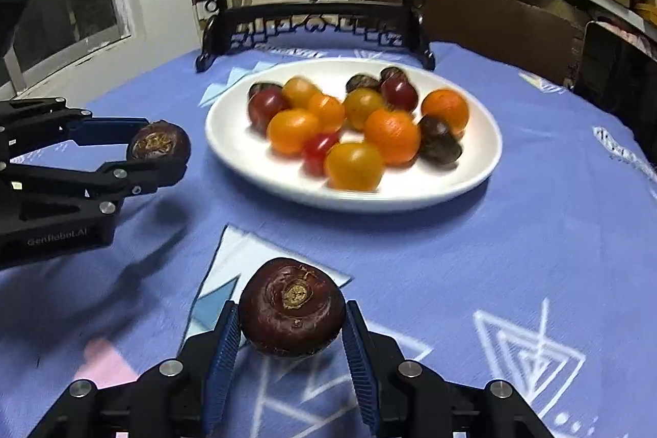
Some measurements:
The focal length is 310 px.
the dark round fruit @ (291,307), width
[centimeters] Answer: 4.0
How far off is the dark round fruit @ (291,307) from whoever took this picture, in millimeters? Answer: 112
